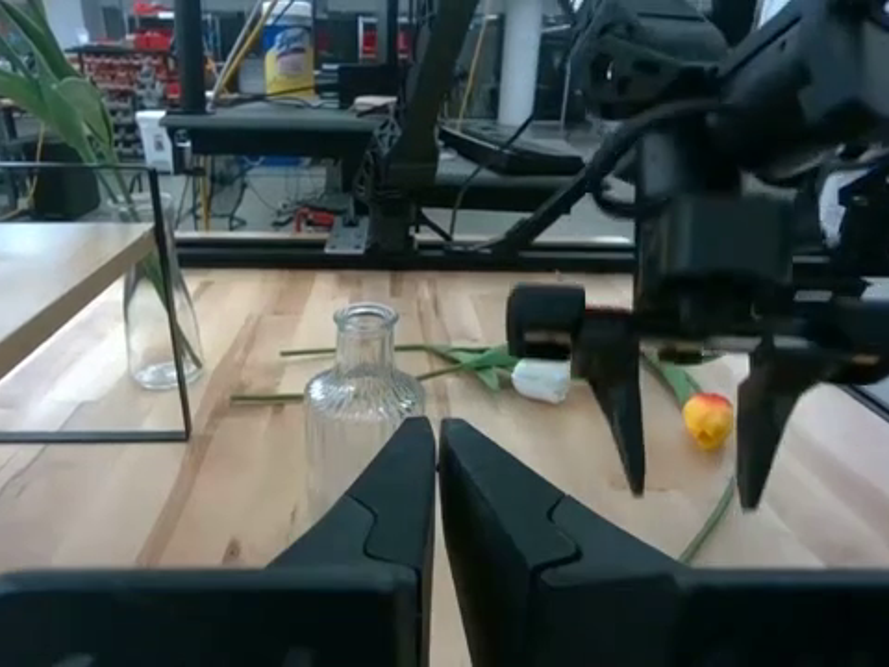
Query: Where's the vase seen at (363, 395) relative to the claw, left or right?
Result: left
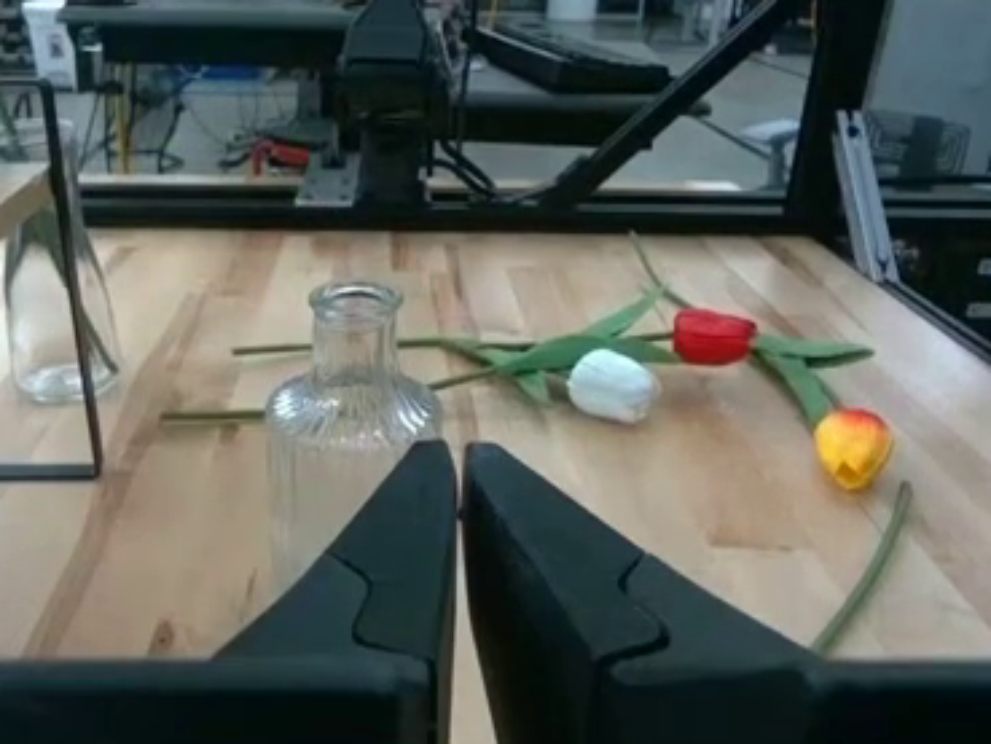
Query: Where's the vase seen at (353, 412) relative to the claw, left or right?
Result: left
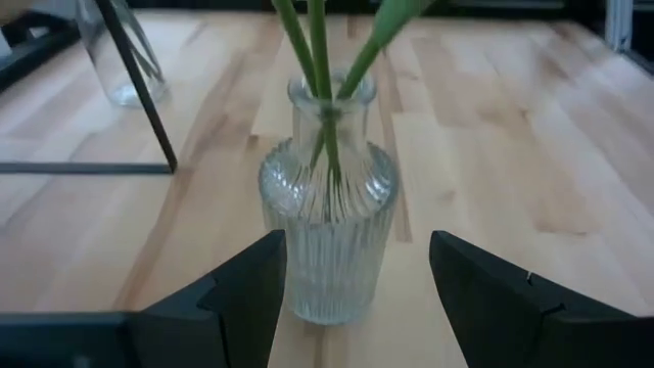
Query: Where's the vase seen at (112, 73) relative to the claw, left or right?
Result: left
